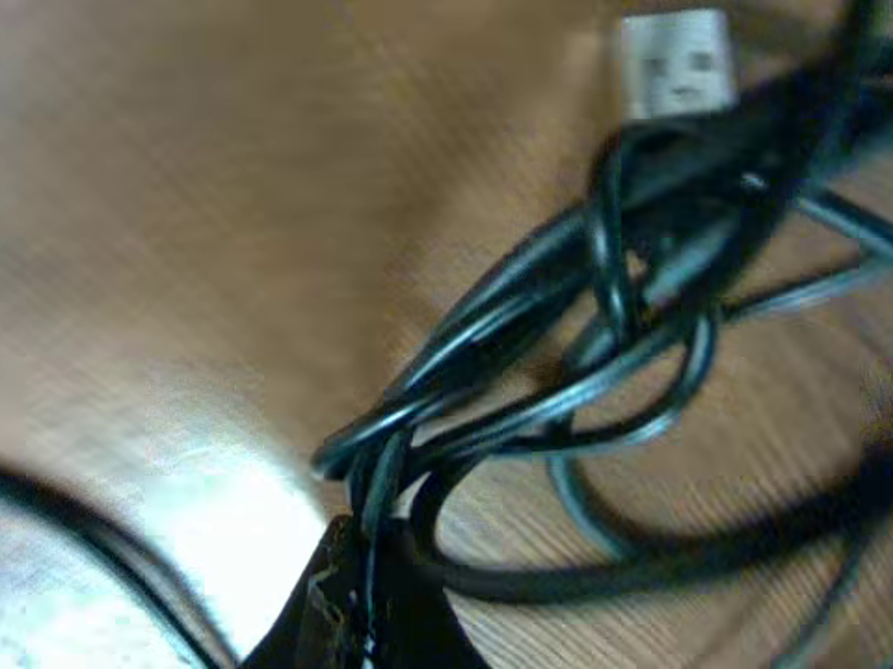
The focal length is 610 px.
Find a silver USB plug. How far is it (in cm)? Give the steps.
Location: (678, 60)
Edges: (621, 69), (730, 57)
Size in the image = sqrt((730 - 621)^2 + (69 - 57)^2) = 110 px
Actual size ≈ 1.4 cm
Distance = focal length * actual size / size in the image = 610 * 1.4 / 110 = 7.8 cm
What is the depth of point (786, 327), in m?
0.097
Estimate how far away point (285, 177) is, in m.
0.074
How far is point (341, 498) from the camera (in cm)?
9.7
